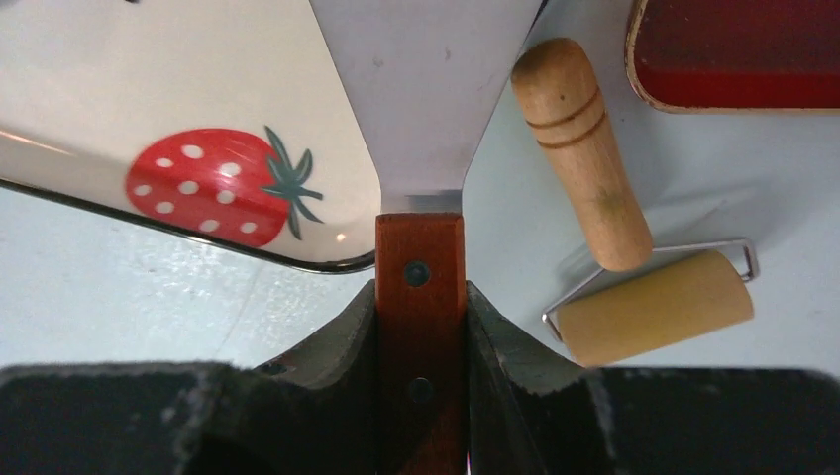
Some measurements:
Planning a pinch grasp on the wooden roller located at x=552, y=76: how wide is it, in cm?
2.5 centimeters.
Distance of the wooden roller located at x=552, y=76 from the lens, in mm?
149 millimeters.
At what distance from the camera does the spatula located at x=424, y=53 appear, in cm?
9.8 centimeters.
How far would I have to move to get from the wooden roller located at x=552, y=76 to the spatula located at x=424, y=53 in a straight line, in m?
0.069 meters.
